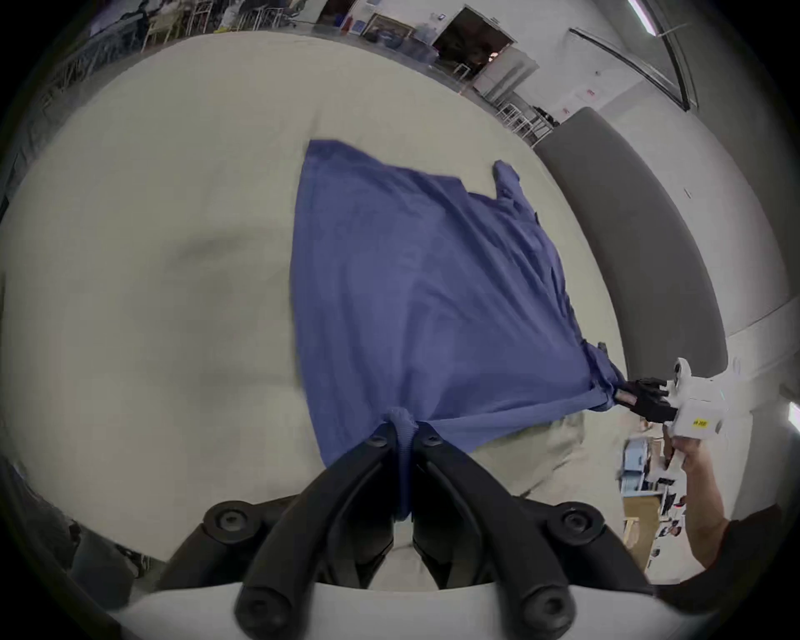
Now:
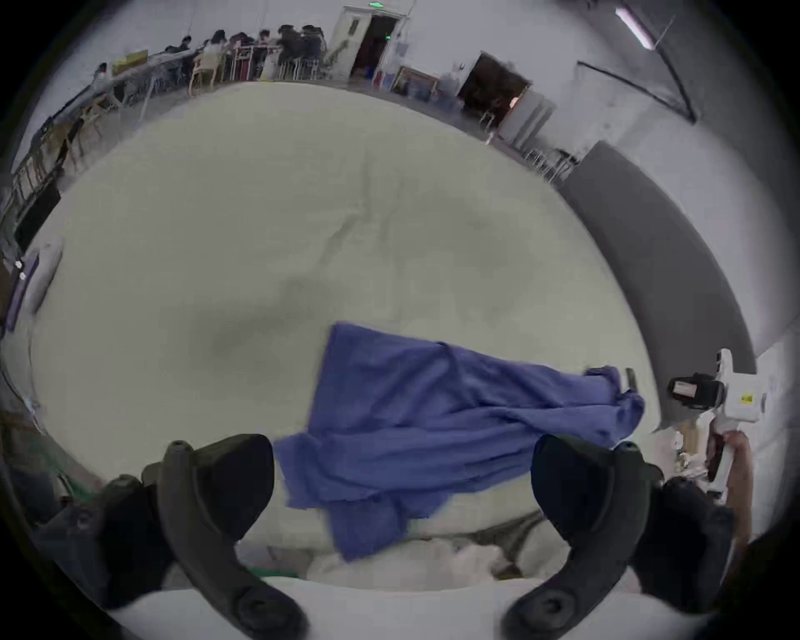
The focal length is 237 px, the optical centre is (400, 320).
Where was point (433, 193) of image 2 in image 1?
[400, 148]
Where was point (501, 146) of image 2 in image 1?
[474, 97]
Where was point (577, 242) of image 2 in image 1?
[552, 204]
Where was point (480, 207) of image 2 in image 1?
[453, 164]
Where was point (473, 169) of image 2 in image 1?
[446, 121]
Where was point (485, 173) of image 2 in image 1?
[459, 126]
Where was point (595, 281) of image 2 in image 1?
[569, 247]
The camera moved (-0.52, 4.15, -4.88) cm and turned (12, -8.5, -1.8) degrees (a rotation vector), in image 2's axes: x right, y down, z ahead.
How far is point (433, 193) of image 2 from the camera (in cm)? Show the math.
In image 1: (400, 148)
Lens distortion: too large to triangulate
Estimated depth ≈ 45.6 cm
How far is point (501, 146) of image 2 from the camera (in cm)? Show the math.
In image 1: (474, 97)
Lens distortion: too large to triangulate
Estimated depth ≈ 474.1 cm
